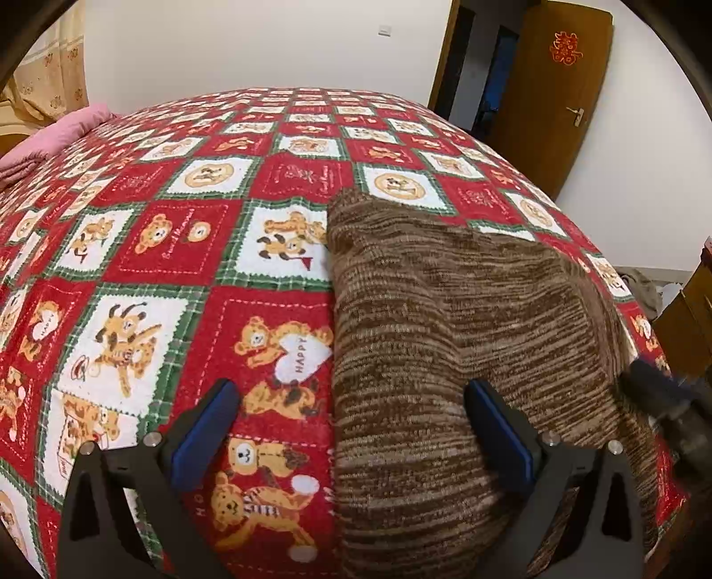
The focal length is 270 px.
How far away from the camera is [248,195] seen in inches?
8.08

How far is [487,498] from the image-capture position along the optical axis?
62mm

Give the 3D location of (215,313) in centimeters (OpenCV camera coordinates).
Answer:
(-7.0, 0.5, 13.1)

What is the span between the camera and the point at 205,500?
7.5cm

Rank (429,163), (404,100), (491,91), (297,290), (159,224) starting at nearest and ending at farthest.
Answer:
(297,290)
(159,224)
(429,163)
(404,100)
(491,91)

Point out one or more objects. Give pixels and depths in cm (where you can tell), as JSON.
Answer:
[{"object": "brown door", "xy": [556, 88]}, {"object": "brown striped knit garment", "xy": [445, 338], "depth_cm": 10.4}, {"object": "pink folded cloth", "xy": [53, 138]}]

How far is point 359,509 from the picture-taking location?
65mm

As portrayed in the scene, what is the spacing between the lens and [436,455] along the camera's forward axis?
0.071 m

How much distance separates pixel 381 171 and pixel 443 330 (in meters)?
0.220

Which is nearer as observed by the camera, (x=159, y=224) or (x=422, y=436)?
(x=422, y=436)

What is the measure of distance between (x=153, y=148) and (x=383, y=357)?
0.428m

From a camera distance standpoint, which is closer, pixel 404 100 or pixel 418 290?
pixel 418 290

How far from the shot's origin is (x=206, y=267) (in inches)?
5.93

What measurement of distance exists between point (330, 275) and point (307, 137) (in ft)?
0.882

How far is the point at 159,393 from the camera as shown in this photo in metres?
0.098

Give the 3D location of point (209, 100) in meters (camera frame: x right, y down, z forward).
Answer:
(-0.435, -0.639, 0.599)

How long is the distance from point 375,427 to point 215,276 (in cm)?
12.3

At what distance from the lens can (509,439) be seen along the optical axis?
0.068 metres
